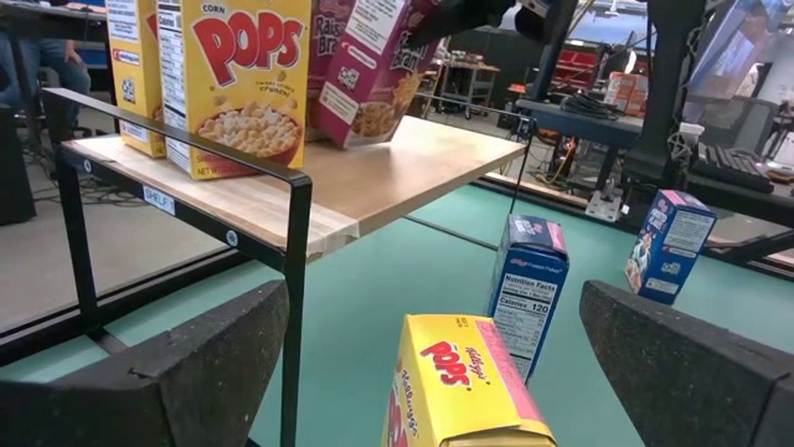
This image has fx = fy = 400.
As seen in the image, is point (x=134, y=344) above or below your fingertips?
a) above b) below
b) below
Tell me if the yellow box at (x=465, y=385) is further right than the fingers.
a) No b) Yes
b) Yes
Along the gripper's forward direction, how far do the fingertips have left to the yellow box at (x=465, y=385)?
2.2 cm
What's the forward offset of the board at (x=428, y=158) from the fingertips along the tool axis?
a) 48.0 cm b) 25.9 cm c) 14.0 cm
b) 25.9 cm
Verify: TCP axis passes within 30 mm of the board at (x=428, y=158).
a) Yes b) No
a) Yes
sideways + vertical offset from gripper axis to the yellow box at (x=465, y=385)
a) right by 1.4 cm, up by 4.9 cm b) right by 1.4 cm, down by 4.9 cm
b) right by 1.4 cm, down by 4.9 cm
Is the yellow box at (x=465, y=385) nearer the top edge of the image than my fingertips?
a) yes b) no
b) no
